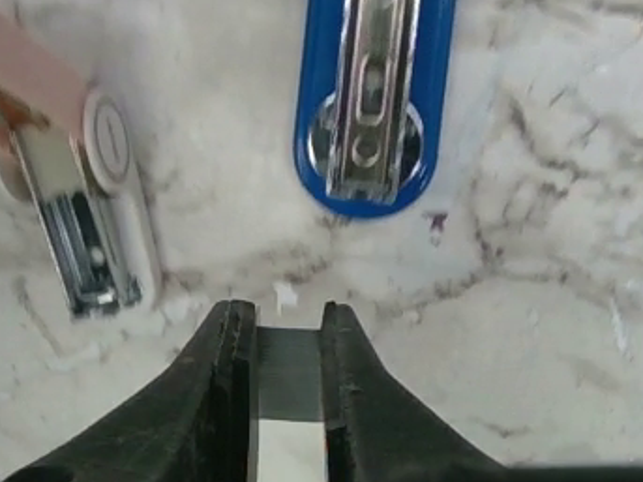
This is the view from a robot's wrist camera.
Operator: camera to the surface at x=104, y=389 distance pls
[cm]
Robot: 24.3
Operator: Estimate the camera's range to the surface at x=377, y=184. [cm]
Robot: 18.1
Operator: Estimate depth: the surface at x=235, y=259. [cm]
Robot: 22.5
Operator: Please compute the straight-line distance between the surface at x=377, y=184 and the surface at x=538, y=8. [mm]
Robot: 62
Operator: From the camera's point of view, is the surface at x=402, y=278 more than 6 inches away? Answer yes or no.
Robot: yes
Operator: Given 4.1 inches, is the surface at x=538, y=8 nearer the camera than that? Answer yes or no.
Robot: no
